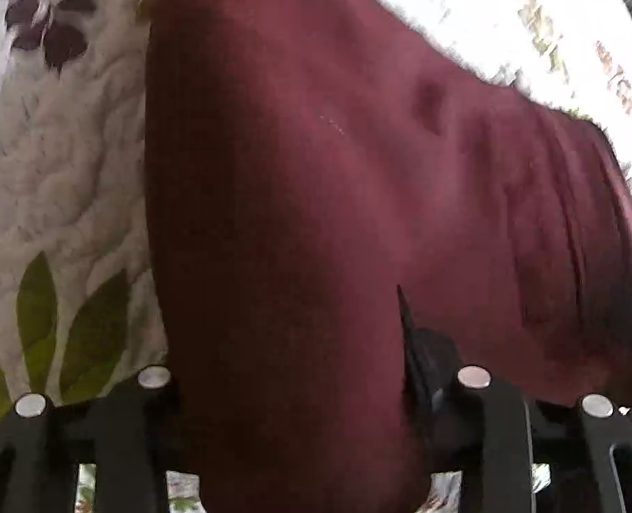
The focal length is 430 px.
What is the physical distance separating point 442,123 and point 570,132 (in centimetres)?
12.0

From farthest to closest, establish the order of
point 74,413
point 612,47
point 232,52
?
point 612,47
point 232,52
point 74,413

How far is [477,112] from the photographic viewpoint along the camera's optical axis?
195mm

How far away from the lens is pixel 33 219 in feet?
0.425

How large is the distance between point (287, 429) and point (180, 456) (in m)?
0.022

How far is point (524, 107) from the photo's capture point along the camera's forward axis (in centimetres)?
22.2

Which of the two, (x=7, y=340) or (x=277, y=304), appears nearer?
(x=277, y=304)

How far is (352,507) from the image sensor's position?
0.237 ft

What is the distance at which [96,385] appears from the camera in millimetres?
131

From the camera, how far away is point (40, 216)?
0.430 ft

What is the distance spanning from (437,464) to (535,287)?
14.3cm

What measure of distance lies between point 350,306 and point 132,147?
0.116 metres

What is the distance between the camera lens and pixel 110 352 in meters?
0.137

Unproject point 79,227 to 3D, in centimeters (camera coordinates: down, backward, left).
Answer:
(-0.8, -13.8, 8.7)

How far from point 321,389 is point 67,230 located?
0.114m

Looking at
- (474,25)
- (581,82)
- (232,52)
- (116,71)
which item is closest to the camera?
(232,52)

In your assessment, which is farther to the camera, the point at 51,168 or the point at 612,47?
the point at 612,47

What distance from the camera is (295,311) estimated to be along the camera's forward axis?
80 millimetres

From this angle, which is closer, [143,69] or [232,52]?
[232,52]

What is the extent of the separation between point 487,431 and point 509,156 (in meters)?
0.170

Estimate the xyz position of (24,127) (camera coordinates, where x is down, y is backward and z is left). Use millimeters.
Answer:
(-45, -130, 113)

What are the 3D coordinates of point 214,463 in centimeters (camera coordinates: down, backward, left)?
(4.0, -7.2, 1.9)

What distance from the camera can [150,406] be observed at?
0.074 metres
